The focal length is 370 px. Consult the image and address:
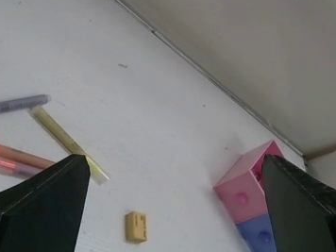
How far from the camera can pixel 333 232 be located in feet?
0.248

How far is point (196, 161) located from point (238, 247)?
0.154 metres

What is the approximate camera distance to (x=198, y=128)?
668 mm

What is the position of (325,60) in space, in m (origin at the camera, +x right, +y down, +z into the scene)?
(0.344, -0.144, 0.786)

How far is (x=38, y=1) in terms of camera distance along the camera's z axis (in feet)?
1.669

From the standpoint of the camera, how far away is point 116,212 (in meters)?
0.444

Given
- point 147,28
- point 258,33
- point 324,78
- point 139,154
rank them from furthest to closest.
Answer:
point 324,78
point 258,33
point 147,28
point 139,154

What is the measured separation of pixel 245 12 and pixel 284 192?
2.121 feet

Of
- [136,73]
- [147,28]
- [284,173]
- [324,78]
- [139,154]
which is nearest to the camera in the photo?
[284,173]

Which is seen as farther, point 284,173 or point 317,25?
point 317,25

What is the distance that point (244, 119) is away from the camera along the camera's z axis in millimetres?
835

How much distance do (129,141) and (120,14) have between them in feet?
0.834

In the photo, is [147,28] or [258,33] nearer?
[147,28]

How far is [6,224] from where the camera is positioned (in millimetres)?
85

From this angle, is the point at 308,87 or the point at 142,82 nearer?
the point at 142,82

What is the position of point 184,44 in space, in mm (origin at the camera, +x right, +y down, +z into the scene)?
(35, -170, 762)

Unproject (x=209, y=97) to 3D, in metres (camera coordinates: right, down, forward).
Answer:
(0.085, -0.058, 0.751)

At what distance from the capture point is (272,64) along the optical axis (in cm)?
80.4

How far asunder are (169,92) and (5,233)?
57.3cm

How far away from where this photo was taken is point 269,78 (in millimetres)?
838

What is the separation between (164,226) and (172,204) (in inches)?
1.58

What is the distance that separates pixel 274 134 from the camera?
0.933 meters

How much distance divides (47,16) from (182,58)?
30.5cm
